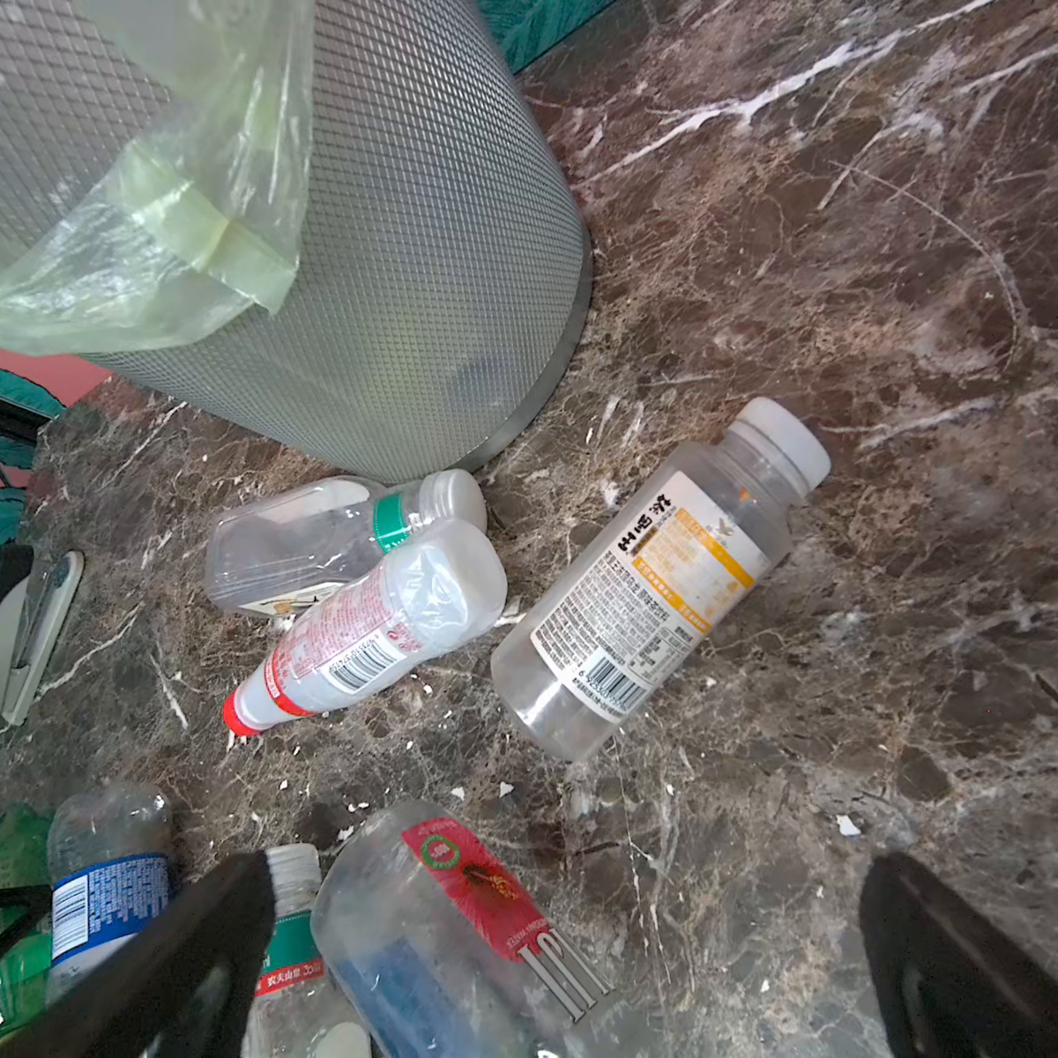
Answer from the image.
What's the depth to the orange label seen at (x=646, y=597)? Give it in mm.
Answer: 217 mm.
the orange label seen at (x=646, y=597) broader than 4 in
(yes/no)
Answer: No.
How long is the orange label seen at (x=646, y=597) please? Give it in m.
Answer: 0.084 m.
